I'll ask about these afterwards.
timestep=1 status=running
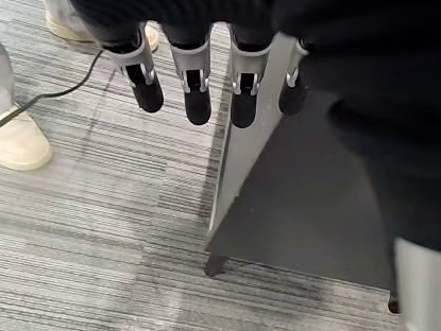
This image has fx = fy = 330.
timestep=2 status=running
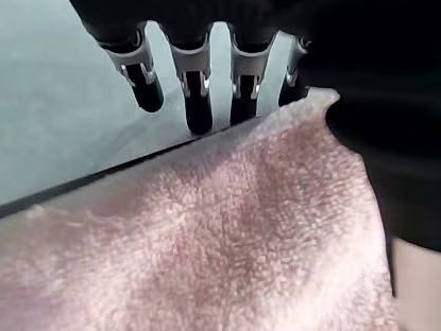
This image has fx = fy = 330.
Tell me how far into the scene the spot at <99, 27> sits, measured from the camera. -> 8.3 cm
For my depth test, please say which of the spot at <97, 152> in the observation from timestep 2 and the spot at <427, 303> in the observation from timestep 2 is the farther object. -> The spot at <97, 152> in the observation from timestep 2
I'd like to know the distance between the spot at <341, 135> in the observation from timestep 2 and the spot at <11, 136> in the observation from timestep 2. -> 15.0 cm
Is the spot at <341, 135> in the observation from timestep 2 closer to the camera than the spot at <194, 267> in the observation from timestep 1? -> Yes
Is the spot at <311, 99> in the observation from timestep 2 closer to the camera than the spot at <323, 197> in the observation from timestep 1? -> Yes
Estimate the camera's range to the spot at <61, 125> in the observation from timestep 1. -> 67.9 cm
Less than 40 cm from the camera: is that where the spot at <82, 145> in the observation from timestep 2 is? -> Yes
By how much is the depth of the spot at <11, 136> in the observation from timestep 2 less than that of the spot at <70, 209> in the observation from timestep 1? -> 45.7 cm
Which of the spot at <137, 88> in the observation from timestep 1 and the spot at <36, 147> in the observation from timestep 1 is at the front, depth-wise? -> The spot at <137, 88> in the observation from timestep 1
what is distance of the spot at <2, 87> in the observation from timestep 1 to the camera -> 58.9 cm
